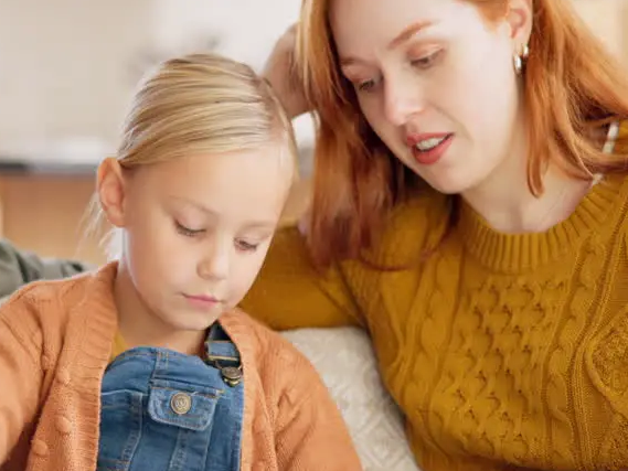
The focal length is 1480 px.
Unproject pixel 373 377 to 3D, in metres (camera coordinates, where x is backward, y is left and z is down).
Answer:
(-1.74, -0.07, 0.17)

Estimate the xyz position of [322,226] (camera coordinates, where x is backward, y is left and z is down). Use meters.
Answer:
(-1.73, -0.01, -0.01)

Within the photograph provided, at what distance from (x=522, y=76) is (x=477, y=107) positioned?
0.37 ft

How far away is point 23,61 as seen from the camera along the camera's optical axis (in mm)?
5073

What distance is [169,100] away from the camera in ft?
4.82

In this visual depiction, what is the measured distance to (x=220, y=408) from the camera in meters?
1.49

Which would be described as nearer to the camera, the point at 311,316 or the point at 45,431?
the point at 45,431

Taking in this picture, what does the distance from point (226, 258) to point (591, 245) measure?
41 centimetres

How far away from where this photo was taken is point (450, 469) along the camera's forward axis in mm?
1666

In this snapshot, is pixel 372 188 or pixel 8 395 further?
pixel 372 188

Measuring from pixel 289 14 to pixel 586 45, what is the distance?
332 cm

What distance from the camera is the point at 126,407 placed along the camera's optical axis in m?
1.46

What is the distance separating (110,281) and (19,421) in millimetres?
210

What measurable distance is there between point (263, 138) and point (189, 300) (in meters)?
0.18

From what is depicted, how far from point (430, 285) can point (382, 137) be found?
198 millimetres

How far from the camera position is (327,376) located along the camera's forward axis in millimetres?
1702

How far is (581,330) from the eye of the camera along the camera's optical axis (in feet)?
5.10

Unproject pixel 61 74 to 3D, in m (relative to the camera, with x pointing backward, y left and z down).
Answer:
(-5.14, 0.88, -0.56)

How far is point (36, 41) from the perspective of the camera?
5.10 m

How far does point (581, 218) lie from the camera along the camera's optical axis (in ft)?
5.25
